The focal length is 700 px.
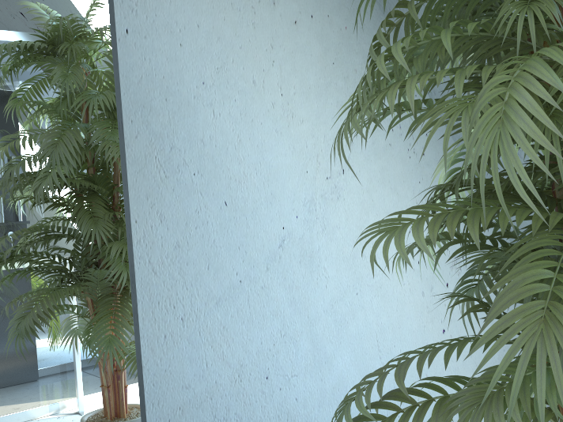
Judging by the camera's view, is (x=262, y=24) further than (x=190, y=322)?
Yes

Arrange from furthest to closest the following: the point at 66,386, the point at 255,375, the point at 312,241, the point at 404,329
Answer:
the point at 404,329 > the point at 312,241 > the point at 255,375 > the point at 66,386

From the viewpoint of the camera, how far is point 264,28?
2081 millimetres

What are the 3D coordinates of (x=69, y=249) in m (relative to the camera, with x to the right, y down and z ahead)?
(-0.51, 0.09, 1.72)

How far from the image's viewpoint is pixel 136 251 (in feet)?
5.94

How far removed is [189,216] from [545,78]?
1241 mm

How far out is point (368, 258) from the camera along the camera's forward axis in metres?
2.30

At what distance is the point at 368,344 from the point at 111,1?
1.30 metres

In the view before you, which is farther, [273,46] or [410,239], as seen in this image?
[410,239]

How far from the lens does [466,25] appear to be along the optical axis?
3.57 ft

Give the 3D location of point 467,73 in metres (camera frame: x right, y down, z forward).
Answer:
(0.27, -0.20, 0.99)

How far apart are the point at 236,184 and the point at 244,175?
4 cm

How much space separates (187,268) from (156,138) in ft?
1.16

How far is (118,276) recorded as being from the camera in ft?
5.89

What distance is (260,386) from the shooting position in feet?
6.65

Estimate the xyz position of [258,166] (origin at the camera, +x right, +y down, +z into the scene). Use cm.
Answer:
(-7, -13, 205)

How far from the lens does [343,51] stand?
2.27 metres

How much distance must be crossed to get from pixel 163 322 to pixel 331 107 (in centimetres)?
87

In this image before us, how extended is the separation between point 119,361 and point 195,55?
0.84 metres

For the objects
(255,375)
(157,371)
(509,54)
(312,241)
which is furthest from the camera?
(312,241)

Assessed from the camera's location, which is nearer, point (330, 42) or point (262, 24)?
point (262, 24)

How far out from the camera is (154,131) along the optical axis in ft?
6.08

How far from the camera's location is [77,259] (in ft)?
5.69
